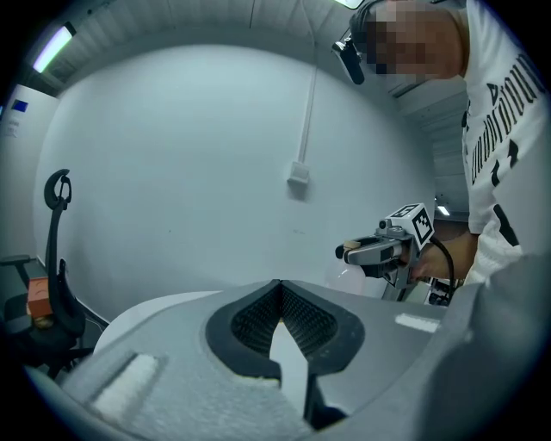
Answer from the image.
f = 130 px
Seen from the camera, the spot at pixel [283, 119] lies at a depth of 0.548 meters.
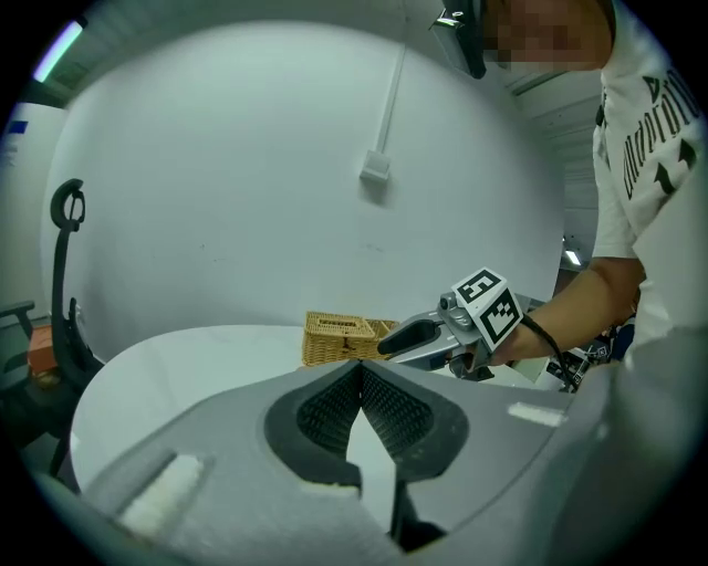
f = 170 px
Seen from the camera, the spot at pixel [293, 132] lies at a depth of 0.437 meters.
